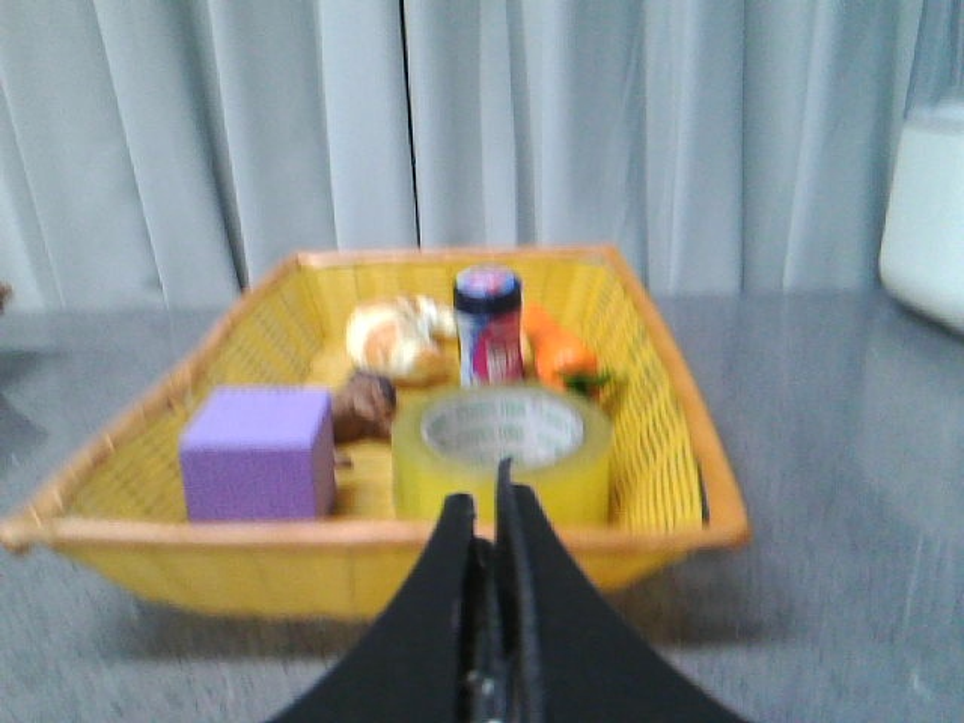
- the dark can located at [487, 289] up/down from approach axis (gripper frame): down by 7cm
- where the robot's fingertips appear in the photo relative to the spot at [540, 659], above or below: above
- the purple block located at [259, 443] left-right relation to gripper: left
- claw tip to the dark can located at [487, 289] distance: 39cm
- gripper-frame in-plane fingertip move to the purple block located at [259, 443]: left by 11cm and down by 9cm
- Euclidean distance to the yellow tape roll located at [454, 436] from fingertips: 29cm
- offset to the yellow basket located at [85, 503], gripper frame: left by 17cm, down by 11cm and forward by 18cm
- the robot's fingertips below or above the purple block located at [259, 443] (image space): below
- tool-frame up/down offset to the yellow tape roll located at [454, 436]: down by 12cm
